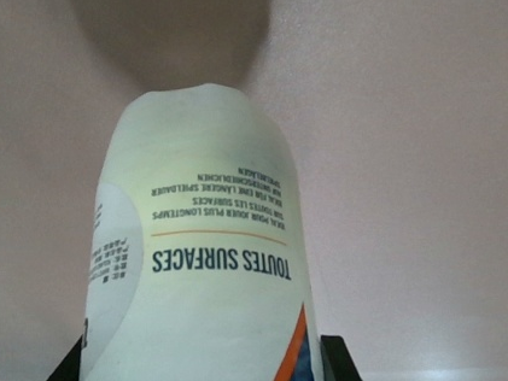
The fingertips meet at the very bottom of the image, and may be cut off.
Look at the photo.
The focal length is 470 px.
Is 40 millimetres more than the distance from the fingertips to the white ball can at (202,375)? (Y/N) N
